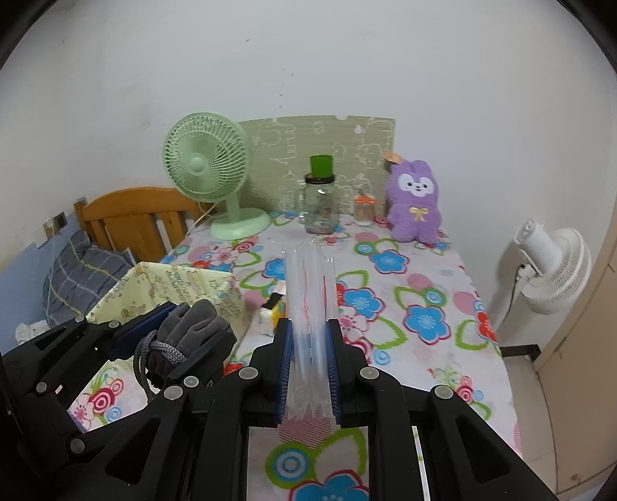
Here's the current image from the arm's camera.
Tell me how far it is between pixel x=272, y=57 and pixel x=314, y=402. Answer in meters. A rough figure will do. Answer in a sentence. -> Between pixel x=272, y=57 and pixel x=314, y=402, the distance is 0.72 m.
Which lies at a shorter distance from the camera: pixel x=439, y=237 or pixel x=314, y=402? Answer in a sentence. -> Looking at pixel x=439, y=237 and pixel x=314, y=402, the camera sits closer to pixel x=314, y=402.
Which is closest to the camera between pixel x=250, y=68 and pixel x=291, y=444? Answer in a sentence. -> For pixel x=250, y=68 versus pixel x=291, y=444, closer to the camera is pixel x=291, y=444.
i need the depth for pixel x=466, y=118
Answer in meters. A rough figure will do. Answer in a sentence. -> As far as I can tell, pixel x=466, y=118 is 0.48 m from the camera.
